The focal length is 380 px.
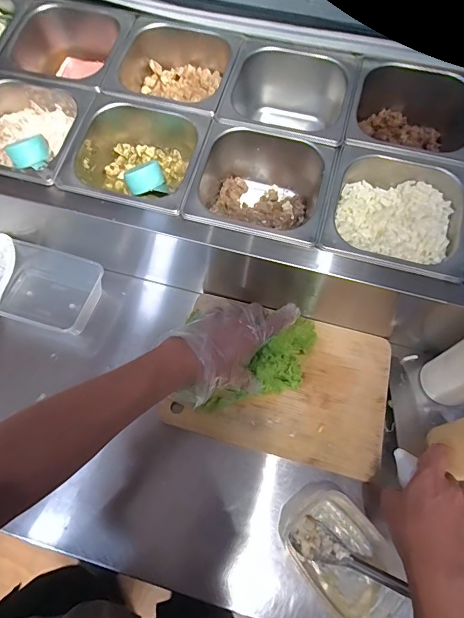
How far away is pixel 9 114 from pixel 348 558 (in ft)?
2.531

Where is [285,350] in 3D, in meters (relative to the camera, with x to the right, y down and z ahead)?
(0.065, 0.050, 0.459)

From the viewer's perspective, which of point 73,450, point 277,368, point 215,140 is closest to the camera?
point 73,450

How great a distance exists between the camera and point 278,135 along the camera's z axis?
50.9 centimetres

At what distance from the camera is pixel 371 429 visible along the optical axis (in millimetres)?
510

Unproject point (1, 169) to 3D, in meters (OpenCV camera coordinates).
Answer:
(-0.308, -0.186, 0.506)

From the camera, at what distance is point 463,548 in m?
0.353

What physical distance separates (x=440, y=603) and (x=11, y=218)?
0.734m

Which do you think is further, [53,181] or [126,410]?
[53,181]

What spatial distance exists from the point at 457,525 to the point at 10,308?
0.638m

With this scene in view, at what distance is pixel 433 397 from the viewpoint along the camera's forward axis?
540mm

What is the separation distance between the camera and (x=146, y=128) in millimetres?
592

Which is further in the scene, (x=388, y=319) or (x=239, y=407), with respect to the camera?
(x=388, y=319)

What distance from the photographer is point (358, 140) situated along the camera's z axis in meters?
0.520

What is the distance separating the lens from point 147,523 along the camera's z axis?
0.625 meters

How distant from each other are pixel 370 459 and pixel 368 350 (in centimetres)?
14.9

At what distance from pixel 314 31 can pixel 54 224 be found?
0.508 meters

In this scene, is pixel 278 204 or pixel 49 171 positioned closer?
pixel 49 171

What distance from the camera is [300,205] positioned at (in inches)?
22.16

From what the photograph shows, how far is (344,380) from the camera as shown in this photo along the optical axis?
1.759 feet

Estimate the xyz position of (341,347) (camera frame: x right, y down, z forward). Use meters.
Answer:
(0.162, 0.057, 0.561)

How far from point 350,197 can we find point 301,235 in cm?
11.6

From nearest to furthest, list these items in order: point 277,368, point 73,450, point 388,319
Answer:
point 73,450
point 277,368
point 388,319
